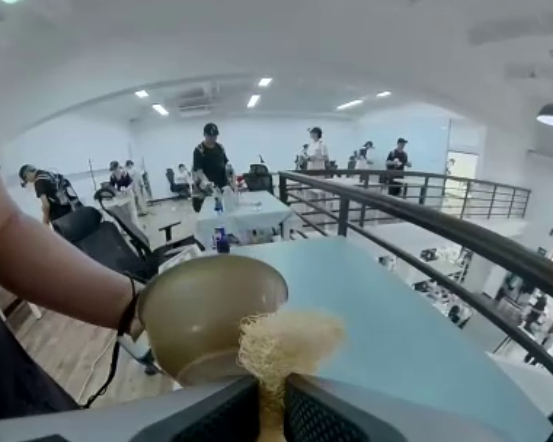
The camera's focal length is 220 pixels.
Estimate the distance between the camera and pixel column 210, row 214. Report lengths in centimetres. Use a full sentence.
The picture puts pixel column 210, row 214 at a depth of 192.1 centimeters.
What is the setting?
A bright indoor room with a railing
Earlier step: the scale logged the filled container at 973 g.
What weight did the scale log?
973 g
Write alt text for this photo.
A gripper holds a pale yellow stringy clump beside a bowl above a light blue table, with people working in the background.
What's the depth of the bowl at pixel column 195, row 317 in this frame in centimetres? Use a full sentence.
The picture puts the bowl at pixel column 195, row 317 at a depth of 10.6 centimeters.
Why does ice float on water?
Ice floats because it is less dense than liquid water.
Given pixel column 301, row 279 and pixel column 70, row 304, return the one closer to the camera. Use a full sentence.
Between pixel column 301, row 279 and pixel column 70, row 304, the one closer to the camera is pixel column 70, row 304.
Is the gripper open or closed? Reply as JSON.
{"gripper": "closed"}
